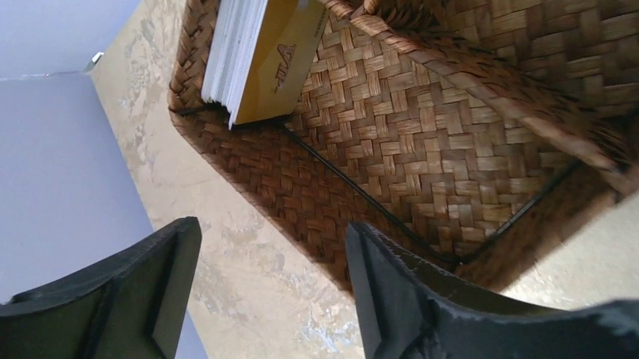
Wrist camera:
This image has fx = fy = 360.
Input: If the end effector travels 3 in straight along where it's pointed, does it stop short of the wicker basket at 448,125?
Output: No
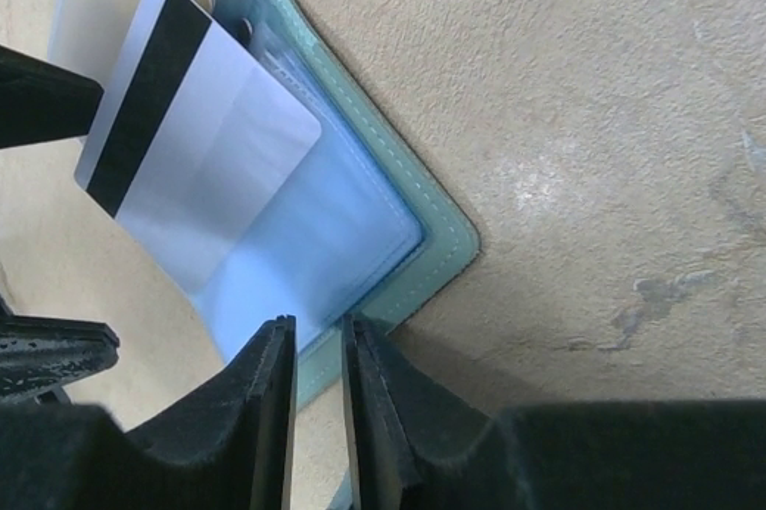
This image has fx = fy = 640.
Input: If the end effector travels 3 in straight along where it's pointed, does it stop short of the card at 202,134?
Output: No
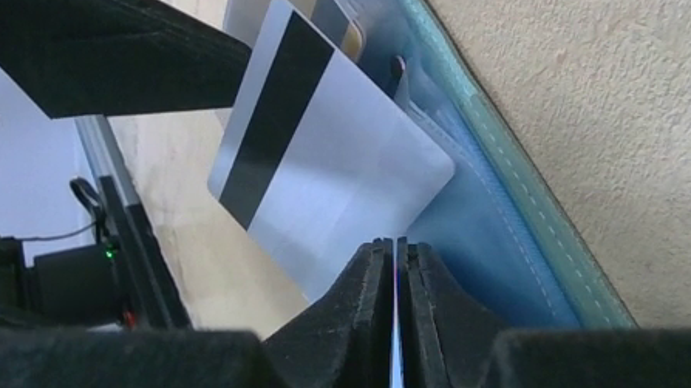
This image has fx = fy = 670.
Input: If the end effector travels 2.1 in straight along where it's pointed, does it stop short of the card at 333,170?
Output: No
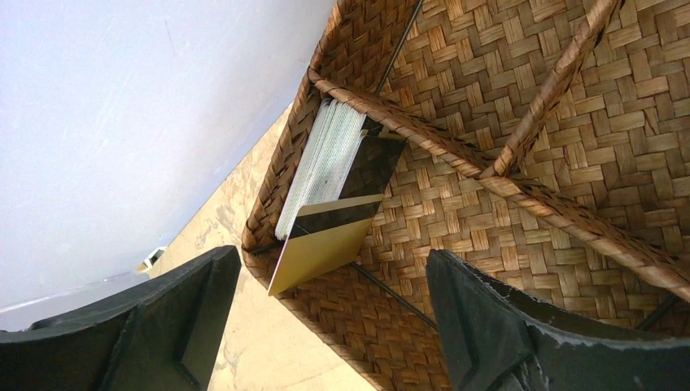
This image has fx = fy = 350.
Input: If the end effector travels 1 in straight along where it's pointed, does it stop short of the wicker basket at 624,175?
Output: Yes
